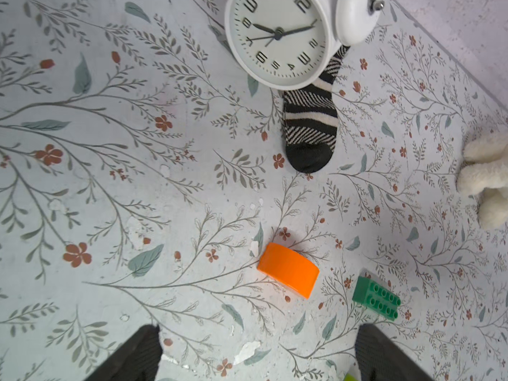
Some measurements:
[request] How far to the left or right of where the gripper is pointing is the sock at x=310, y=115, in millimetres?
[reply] Right by 55 millimetres.
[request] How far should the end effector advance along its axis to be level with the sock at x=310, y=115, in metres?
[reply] Around 0.236 metres.
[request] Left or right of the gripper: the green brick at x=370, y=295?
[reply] Right.
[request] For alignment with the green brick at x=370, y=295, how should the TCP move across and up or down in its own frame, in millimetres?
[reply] Right by 133 millimetres, down by 145 millimetres.
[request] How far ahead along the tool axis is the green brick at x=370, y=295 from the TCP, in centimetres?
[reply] Around 15.6 centimetres.
